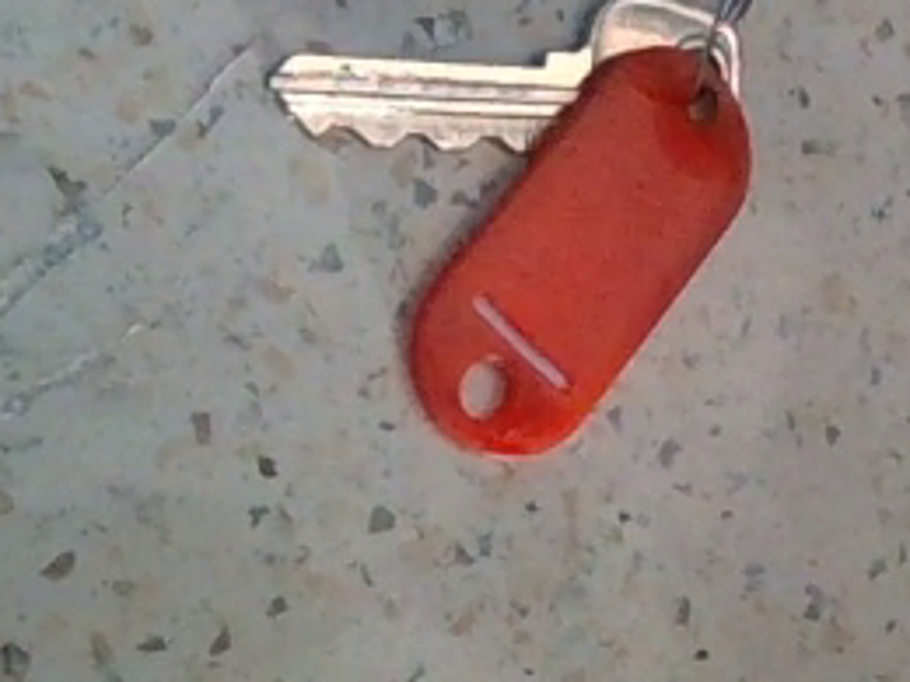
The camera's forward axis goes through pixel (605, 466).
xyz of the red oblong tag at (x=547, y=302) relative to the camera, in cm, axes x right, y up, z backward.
(-0.6, 1.7, -13.8)
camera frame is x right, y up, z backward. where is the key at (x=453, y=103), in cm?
(-1.5, 3.5, -13.2)
